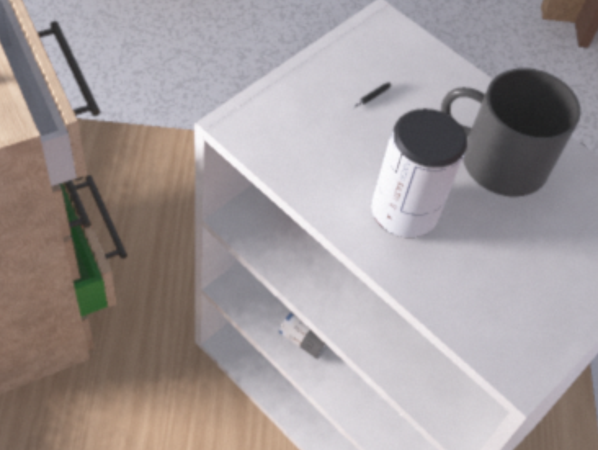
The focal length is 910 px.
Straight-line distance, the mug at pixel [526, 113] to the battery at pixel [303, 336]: 40.4 cm.
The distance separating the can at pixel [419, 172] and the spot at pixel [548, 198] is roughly 19.8 cm.
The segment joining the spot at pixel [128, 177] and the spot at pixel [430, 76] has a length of 68.3 cm.
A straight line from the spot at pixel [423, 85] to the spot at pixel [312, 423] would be 54.7 cm long.
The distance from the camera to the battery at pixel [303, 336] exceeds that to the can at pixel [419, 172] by 36.5 cm.
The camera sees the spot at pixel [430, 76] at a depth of 101.2 cm.
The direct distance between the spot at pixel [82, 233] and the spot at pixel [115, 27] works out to 152.9 cm.
